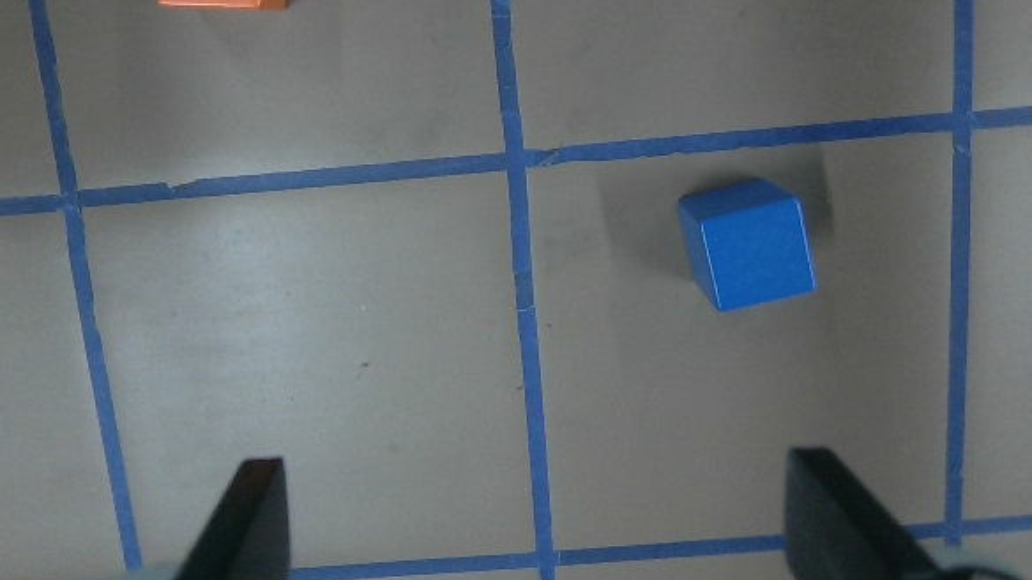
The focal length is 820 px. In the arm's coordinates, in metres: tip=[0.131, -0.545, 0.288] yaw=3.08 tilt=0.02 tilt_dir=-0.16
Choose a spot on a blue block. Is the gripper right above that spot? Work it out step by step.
Blue block: at (743, 228)
Going straight down, the gripper lands at: (506, 223)
Gap right in the image ~ 0.113 m
Gap up in the image ~ 0.003 m
Image right, in the arm's axes = (cos(yaw), sin(yaw)) = (cos(3.08), sin(3.08)) = (-0.998, 0.062)
Image up, in the arm's axes = (-sin(yaw), cos(yaw)) = (-0.062, -0.998)
Move = gap right * image right + gap up * image up = 0.113 * (-0.998, 0.062) + 0.003 * (-0.062, -0.998) = (-0.113, 0.004) m
New position = tip + move = (0.131, -0.545) + (-0.113, 0.004) = (0.018, -0.541) m
Distance to move = sqrt((-0.113)**2 + 0.004**2) = 0.113 m
Lined up (within 0.02 m)? 0.113 >= 0.02, so no
